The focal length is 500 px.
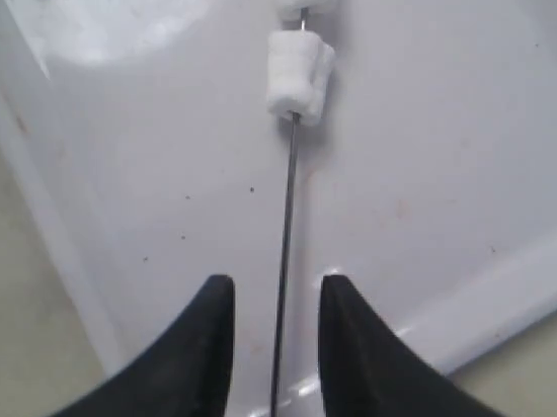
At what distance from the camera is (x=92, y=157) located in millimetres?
157

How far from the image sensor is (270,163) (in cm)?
16.2

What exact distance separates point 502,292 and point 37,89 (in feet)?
0.525

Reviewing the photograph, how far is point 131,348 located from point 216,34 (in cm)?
10.2

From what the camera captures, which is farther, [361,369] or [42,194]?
[42,194]

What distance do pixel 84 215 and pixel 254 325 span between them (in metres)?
0.062

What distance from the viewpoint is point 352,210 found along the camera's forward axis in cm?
16.3

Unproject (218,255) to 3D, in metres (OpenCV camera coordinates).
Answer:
(-0.019, 0.015, 0.158)

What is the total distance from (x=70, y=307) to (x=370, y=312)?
0.323 ft

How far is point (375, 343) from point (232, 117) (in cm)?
9.7

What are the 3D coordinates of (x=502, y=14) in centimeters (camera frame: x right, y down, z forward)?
(7.9, -6.8, 17.3)

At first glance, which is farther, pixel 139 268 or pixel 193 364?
pixel 139 268

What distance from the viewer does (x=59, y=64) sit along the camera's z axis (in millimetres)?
158

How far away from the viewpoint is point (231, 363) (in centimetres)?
11.3

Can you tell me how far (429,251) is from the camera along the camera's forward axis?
0.537 ft

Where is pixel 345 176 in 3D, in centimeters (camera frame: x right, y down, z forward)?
(2.2, -1.1, 16.4)

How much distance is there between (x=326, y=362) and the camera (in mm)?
109

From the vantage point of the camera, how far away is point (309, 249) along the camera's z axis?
16.1 cm

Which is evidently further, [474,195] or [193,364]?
[474,195]

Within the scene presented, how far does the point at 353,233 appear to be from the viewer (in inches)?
6.39

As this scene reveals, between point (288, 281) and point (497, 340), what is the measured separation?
0.070 meters
